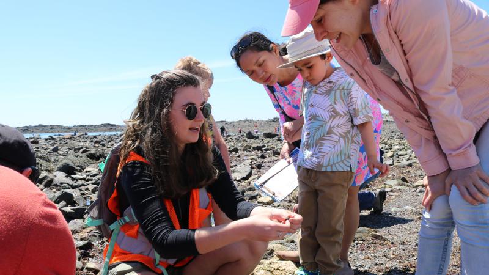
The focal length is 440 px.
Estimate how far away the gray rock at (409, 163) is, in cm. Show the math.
Endpoints: (400, 162), (415, 162)
Real size ≈ 30.6 cm
Size in pixels = 415 - 400 = 15 px
Depth = focal length · real size / size in pixels = 440 · 30.6 / 15 = 897.6 cm
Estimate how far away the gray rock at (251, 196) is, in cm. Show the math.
Endpoints: (243, 196), (258, 194)
Real size ≈ 22.8 cm
Size in pixels = √((258 - 243)² + (196 - 194)²) = 15 px
Depth = focal length · real size / size in pixels = 440 · 22.8 / 15 = 668.8 cm
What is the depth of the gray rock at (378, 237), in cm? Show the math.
Endpoints: (369, 234), (386, 240)
Real size ≈ 17.9 cm
Size in pixels = √((386 - 369)² + (240 - 234)²) = 18 px
Depth = focal length · real size / size in pixels = 440 · 17.9 / 18 = 437.6 cm
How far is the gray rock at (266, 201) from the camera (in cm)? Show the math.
Endpoints: (257, 199), (274, 201)
Real size ≈ 24.2 cm
Size in pixels = √((274 - 257)² + (201 - 199)²) = 17 px
Depth = focal length · real size / size in pixels = 440 · 24.2 / 17 = 626.4 cm
